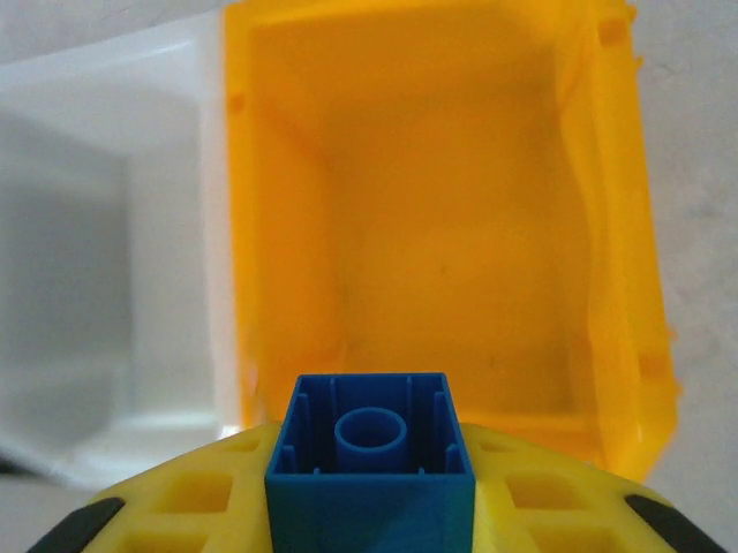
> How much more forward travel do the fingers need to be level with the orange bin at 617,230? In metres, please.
approx. 0.046 m
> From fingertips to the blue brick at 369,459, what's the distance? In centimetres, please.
approx. 2.0 cm
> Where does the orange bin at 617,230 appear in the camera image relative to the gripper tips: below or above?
above
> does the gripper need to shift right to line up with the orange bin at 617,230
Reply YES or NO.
YES
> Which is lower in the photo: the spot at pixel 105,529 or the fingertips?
the spot at pixel 105,529
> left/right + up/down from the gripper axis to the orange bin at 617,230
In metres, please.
right: 0.066 m; up: 0.031 m
